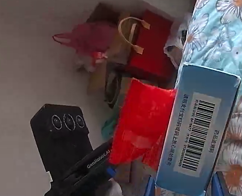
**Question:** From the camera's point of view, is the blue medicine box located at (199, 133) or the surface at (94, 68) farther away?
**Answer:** The surface at (94, 68), by depth.

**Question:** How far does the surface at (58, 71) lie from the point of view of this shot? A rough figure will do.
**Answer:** It's roughly 1.47 m from the lens.

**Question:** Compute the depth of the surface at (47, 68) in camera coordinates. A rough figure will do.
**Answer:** Somewhere near 1.43 m.

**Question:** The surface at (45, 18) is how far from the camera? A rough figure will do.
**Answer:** Roughly 1.36 m from the viewpoint.

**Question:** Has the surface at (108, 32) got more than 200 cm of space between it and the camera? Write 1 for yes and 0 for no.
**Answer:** 0

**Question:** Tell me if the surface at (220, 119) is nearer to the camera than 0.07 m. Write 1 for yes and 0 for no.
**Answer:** 0

